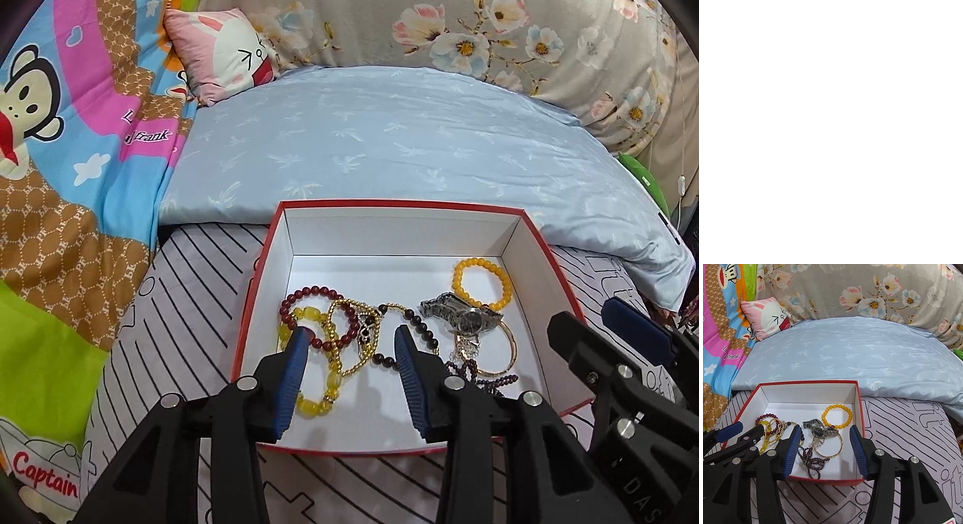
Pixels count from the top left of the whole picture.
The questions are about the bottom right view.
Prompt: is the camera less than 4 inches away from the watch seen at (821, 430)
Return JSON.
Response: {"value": false}

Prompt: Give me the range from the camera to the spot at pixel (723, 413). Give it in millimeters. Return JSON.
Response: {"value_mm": 273}

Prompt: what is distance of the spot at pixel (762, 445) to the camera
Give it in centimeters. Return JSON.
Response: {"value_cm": 20}

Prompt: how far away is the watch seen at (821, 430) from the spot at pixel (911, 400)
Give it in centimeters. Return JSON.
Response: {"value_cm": 24}

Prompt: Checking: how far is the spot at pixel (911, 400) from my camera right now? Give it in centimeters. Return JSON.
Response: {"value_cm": 28}

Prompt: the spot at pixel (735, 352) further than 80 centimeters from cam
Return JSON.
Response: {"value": false}

